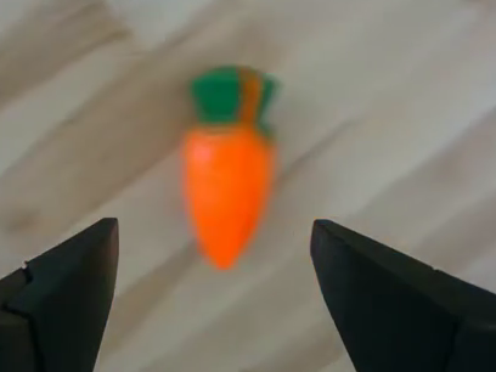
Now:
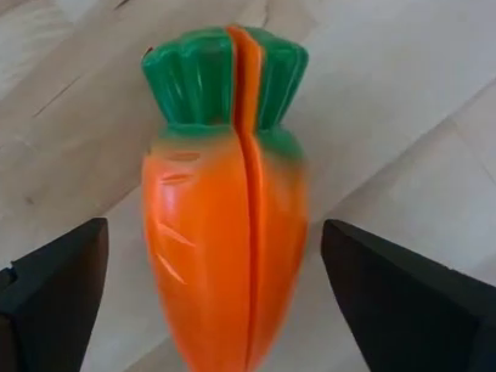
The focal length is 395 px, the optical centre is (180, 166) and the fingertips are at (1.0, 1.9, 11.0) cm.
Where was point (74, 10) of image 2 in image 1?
[146, 45]
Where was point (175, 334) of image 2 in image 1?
[200, 235]
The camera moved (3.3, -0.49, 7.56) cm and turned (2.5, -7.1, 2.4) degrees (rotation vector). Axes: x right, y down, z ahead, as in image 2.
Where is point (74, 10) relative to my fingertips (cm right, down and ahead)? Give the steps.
Same point in image 1: (146, 45)
Lens distortion: small
Corrected for the turn = (146, 45) rotated by (-2.5, 7.1, -2.4) degrees = (191, 65)
Parallax in x = 191 - 74 = 117 px
Pixels from centre = 191 - 180 = 11 px
Depth = (focal length × move right - pixels from centre × move ahead) / parallax = (395 × 3.3 - 11 × 7.56) / 117 = (1303.5 - 83.16) / 117 = 1220.34 / 117 = 10.4 cm
Right of the camera = (x - centre x) × depth / focal length = (74 - 180) × 10.4 / 395 = -2.8 cm
Down from the camera = (y - centre y) × depth / focal length = (10 - 166) × 10.4 / 395 = -4.1 cm
Offset = (right, down, depth) - fingertips = (-2.8, -4.1, 10.4) - (1.0, 1.9, 11.0) = (-3.8, -6.0, -0.6) cm
Between the fingers? no
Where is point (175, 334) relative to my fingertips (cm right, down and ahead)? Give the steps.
Same point in image 1: (200, 235)
Lens distortion: small
Corrected for the turn = (200, 235) rotated by (-2.5, 7.1, -2.4) degrees = (253, 252)
Parallax in y = 252 - 334 = -82 px
Pixels from centre = 252 - 166 = 86 px
Depth = (focal length × move down - pixels from centre × move ahead) / parallax = (395 × (-0.49) - 86 × 7.56) / (-82) = (-193.55 - 650.16) / (-82) = -843.71 / (-82) = 10.3 cm
Right of the camera = (x - centre x) × depth / focal length = (175 - 180) × 10.3 / 395 = -0.1 cm
Down from the camera = (y - centre y) × depth / focal length = (334 - 166) × 10.3 / 395 = 4.4 cm
Offset = (right, down, depth) - fingertips = (-0.1, 4.4, 10.3) - (1.0, 1.9, 11.0) = (-1.1, 2.5, -0.7) cm
Between the fingers? no
